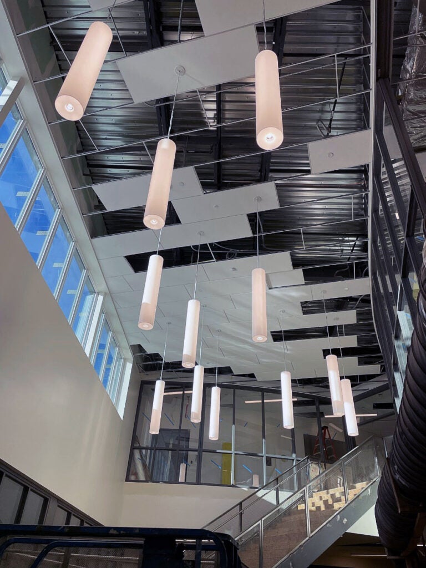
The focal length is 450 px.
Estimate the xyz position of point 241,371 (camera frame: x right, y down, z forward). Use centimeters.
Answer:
(97, 298, 1512)

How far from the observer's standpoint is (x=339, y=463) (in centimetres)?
1069

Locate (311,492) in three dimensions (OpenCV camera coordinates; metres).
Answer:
(2.15, 4.54, 9.71)

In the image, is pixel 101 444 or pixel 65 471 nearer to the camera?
pixel 65 471

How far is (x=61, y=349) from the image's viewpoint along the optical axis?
8352 millimetres

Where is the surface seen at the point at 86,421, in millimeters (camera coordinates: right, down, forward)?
(-2843, 3093, 10039)

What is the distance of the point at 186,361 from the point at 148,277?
1602 mm

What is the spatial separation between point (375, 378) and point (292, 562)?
937cm

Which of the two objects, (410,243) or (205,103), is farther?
(205,103)

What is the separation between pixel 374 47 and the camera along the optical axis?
6.12 m

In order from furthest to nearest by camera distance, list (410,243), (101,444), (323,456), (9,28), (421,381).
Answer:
(323,456), (101,444), (9,28), (410,243), (421,381)

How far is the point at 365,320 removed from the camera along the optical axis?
13.3 meters

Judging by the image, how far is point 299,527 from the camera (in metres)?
9.13

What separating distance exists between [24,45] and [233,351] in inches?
388

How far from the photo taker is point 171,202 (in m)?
9.16

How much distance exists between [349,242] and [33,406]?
771cm

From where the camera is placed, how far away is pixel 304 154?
8781 millimetres

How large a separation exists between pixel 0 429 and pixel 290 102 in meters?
7.00

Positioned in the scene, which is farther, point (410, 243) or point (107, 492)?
point (107, 492)

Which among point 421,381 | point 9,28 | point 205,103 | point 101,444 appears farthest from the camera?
point 101,444

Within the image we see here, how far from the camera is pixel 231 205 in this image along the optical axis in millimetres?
8641

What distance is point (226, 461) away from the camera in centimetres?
1472

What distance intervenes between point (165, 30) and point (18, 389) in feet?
19.6
